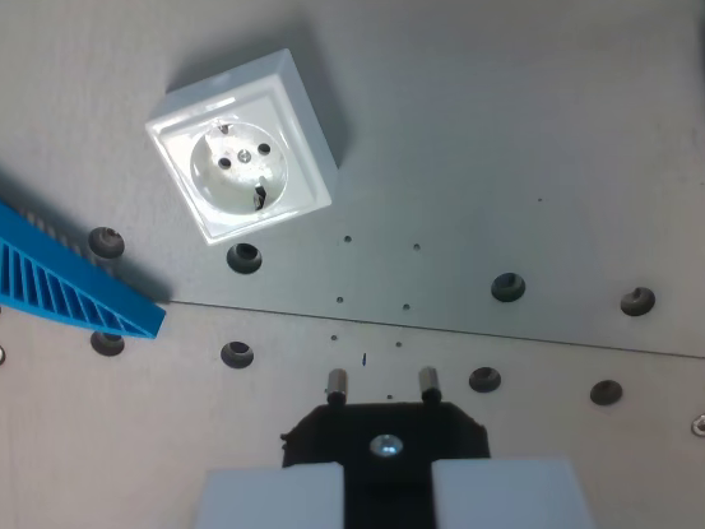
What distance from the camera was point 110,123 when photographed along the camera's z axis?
1.220ft

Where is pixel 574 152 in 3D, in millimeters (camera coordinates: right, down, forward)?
(108, -55, 375)

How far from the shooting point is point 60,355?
43.5cm

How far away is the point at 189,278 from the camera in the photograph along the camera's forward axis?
0.41 m

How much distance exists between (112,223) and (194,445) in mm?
148

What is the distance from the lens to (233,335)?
0.43 meters

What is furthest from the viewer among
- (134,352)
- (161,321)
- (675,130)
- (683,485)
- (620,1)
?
(683,485)

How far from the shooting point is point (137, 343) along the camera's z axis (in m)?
0.43

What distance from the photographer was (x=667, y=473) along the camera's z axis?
0.47 meters

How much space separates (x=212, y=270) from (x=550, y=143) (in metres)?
0.18

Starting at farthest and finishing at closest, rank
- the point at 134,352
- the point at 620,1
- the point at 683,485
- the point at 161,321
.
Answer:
the point at 683,485, the point at 134,352, the point at 161,321, the point at 620,1

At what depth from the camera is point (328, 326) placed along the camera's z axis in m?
0.42

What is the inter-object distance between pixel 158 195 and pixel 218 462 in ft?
0.57

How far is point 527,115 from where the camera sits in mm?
366

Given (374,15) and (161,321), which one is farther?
(161,321)

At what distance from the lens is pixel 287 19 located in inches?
13.66

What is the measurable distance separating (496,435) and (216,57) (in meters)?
0.27

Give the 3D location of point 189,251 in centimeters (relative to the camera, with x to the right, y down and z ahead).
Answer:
(-8.5, -0.7, 40.3)

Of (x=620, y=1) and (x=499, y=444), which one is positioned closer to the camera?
(x=620, y=1)

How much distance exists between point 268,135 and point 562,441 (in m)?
0.27

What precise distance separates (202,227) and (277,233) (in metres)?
0.06

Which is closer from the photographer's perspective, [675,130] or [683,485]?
[675,130]

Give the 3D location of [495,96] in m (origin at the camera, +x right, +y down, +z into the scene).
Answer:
(0.067, -0.079, 0.362)
